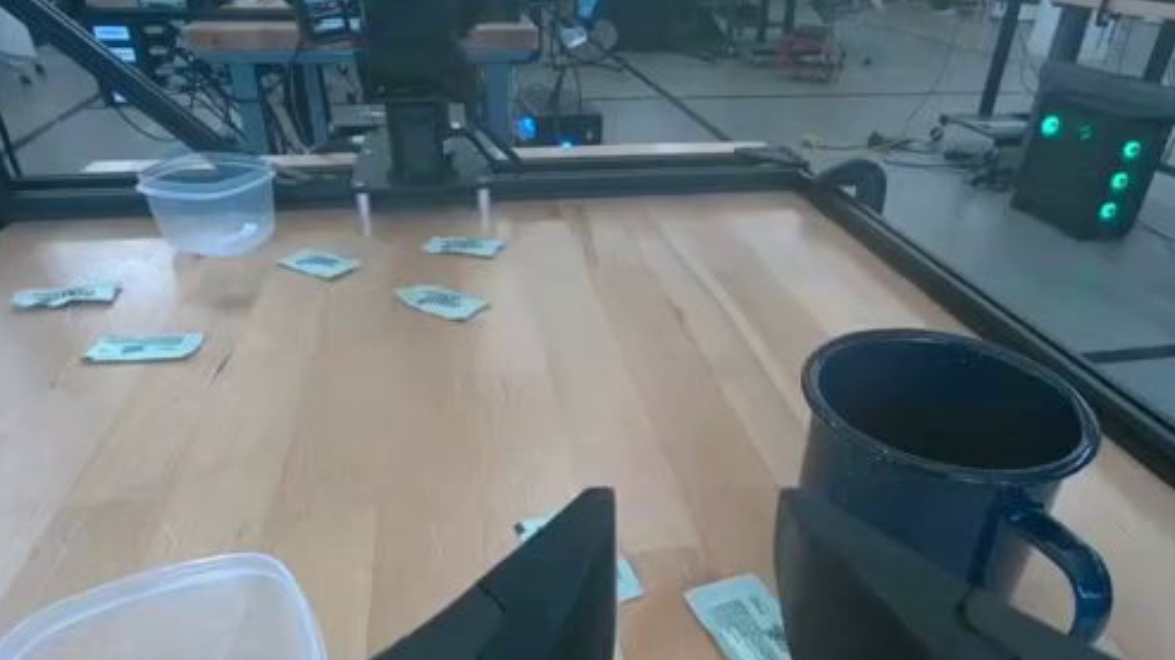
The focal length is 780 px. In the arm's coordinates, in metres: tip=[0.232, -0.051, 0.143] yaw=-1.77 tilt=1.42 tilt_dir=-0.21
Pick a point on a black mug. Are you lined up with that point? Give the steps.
Black mug: pixel (956, 430)
Where the gripper would land if lowered straight down: below the picture
Gap right in the picture ≈ 0.141 m
Gap up in the picture ≈ 0.208 m
Picture right, in the arm's axes = (cos(yaw), sin(yaw)) = (cos(-1.77), sin(-1.77)) = (-0.198, -0.980)
Picture up, in the arm's axes = (-sin(yaw), cos(yaw)) = (0.980, -0.198)
Move = gap right × picture right + gap up × picture up = 0.141 × (-0.198, -0.980) + 0.208 × (0.980, -0.198) = (0.176, -0.179) m
Goal = tip + move = (0.232, -0.051) + (0.176, -0.179) = (0.408, -0.230) m
Length of the move = √(0.176² + (-0.179)²) = 0.251 m
Lined up (within 0.02 m)? 0.251 ≥ 0.02, so no
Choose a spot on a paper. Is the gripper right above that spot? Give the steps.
Paper: pixel (732, 606)
Where the gripper would land if lowered straight down: below the picture
Gap right in the picture ≈ 0.038 m
Gap up in the picture ≈ 0.149 m
Picture right, in the arm's axes = (cos(yaw), sin(yaw)) = (cos(-1.77), sin(-1.77)) = (-0.198, -0.980)
Picture up, in the arm's axes = (-sin(yaw), cos(yaw)) = (0.980, -0.198)
Move = gap right × picture right + gap up × picture up = 0.038 × (-0.198, -0.980) + 0.149 × (0.980, -0.198) = (0.138, -0.067) m
Goal = tip + move = (0.232, -0.051) + (0.138, -0.067) = (0.370, -0.118) m
Length of the move = √(0.138² + (-0.067)²) = 0.153 m
Lined up (within 0.02 m)? 0.153 ≥ 0.02, so no
